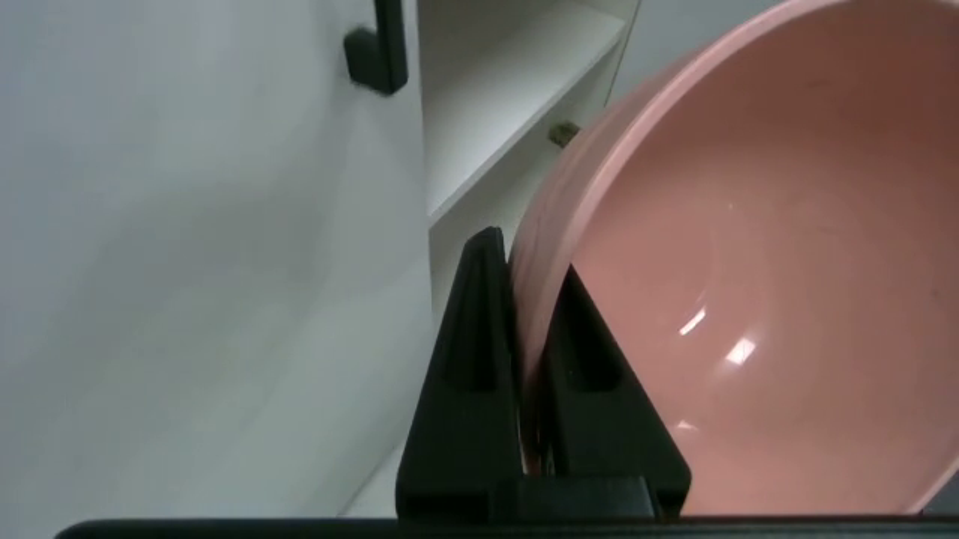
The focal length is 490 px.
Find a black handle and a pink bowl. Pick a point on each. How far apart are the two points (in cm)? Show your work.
Black handle: at (375, 50), depth: about 17.1 cm
Pink bowl: at (743, 208), depth: about 14.5 cm
Gap across the image: about 13.0 cm
Depth gap = 17.1 - 14.5 = 2.6 cm
Straight-line distance = sqrt(gap across the image^2 + depth gap^2) = sqrt(13.0^2 + 2.6^2) = 13.3 cm
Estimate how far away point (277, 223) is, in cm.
18.8
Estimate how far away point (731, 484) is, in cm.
14.6
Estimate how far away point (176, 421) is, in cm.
19.9
